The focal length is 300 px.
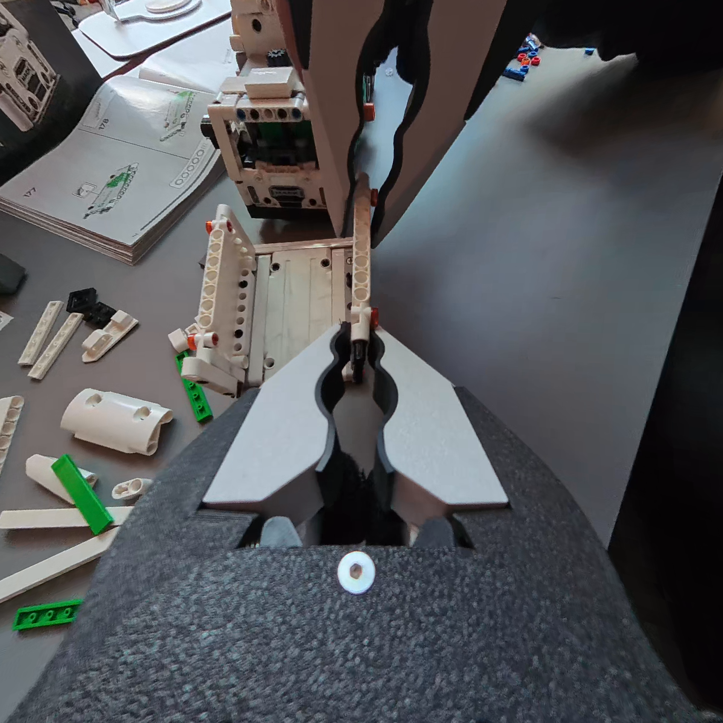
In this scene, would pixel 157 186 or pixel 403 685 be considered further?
pixel 157 186

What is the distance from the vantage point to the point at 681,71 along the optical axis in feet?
0.88

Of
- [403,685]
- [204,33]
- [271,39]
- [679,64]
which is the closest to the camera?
[403,685]

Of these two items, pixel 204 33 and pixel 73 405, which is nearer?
pixel 73 405

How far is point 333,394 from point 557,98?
0.35 m

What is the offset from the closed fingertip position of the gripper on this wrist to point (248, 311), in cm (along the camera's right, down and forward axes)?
(-6.6, -1.4, 2.4)

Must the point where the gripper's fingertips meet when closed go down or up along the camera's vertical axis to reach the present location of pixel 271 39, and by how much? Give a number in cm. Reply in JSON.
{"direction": "up", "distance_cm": 17.7}

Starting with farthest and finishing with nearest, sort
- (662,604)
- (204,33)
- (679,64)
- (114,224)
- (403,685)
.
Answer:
1. (204,33)
2. (679,64)
3. (114,224)
4. (662,604)
5. (403,685)

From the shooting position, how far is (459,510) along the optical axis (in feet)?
0.21

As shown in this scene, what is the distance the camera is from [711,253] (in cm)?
18.5

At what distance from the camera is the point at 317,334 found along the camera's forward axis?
17.6 centimetres

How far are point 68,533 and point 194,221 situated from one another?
0.22 m

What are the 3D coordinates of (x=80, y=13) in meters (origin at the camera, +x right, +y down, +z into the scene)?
(-2.362, -2.926, 2.552)

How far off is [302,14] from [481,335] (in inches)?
6.17

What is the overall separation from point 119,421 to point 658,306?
1.019 feet

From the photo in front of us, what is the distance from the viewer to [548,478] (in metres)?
0.07

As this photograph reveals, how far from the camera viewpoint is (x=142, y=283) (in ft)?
0.71

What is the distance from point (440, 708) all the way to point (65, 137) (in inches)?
19.15

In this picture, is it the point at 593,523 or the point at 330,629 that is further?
the point at 593,523

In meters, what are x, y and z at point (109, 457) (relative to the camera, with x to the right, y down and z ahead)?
(-0.138, 0.053, 0.166)

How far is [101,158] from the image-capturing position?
27.5cm

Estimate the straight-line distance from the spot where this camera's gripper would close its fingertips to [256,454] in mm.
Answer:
91

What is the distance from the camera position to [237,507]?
6.4 centimetres

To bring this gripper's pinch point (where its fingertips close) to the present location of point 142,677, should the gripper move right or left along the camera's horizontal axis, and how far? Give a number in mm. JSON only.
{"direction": "left", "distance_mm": 29}

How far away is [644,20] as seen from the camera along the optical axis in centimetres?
22.7

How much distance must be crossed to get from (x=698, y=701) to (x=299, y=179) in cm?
35.8

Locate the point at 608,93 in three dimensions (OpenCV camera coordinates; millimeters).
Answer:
(216, -234, 264)
